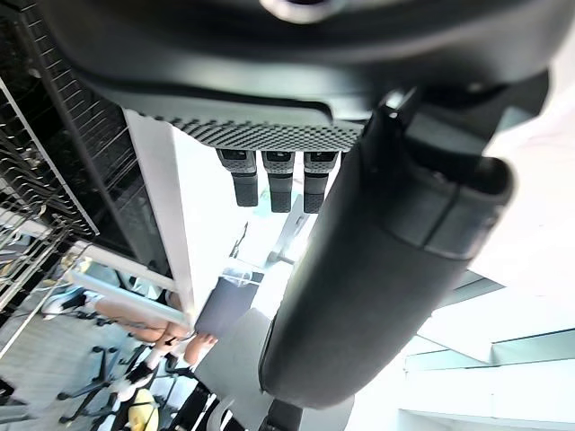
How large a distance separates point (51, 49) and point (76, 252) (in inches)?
22.33

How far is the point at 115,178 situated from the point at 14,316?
40.9cm

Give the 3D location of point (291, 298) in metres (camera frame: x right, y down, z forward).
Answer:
(-0.002, 0.017, 0.065)

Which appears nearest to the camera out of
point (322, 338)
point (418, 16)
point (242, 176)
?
point (418, 16)

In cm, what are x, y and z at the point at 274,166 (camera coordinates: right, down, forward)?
(-1.4, -3.4, 14.5)

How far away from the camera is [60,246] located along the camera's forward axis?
0.599 meters

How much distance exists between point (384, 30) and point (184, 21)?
0.093 ft

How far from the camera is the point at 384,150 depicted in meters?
0.046

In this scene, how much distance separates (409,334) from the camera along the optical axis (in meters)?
0.059

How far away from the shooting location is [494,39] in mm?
38

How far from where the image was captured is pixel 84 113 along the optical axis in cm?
27.6

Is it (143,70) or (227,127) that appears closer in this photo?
(143,70)

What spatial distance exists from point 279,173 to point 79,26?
0.112 m

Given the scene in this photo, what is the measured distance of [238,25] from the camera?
1.52 inches

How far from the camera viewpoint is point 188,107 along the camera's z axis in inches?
2.11

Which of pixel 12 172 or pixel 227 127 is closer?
pixel 227 127

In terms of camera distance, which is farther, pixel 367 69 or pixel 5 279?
pixel 5 279

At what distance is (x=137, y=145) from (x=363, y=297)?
0.827 feet

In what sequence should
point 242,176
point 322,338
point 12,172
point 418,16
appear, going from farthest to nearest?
point 12,172 > point 242,176 > point 322,338 > point 418,16

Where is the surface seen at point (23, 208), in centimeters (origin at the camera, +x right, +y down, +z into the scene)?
(-55.6, -4.0, 52.8)

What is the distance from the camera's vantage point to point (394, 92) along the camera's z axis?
0.153 feet

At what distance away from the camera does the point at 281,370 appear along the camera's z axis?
70mm

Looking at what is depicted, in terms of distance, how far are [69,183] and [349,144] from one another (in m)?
0.538
